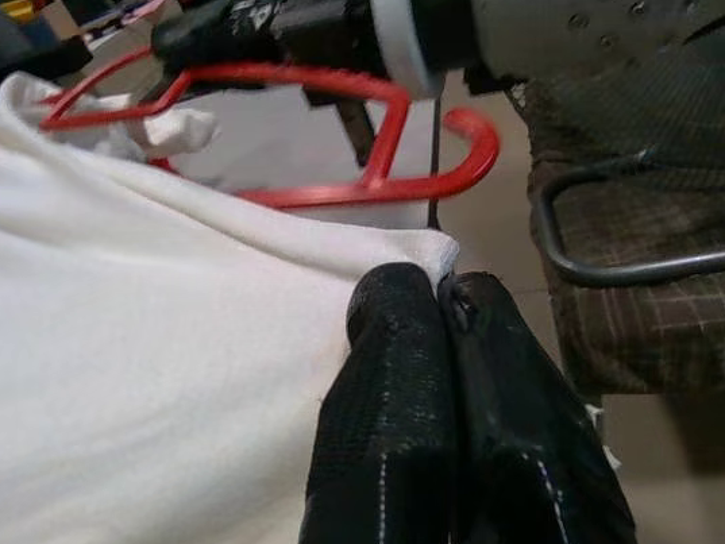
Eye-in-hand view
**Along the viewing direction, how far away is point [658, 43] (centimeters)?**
16.5 centimeters.

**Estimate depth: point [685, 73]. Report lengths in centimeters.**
49.6 centimeters.

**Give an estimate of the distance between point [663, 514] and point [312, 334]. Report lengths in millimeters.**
932 millimeters.

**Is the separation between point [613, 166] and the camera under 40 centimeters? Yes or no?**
No.

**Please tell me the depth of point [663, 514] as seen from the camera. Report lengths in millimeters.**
821 millimeters.

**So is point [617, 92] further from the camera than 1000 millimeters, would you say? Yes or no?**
No.

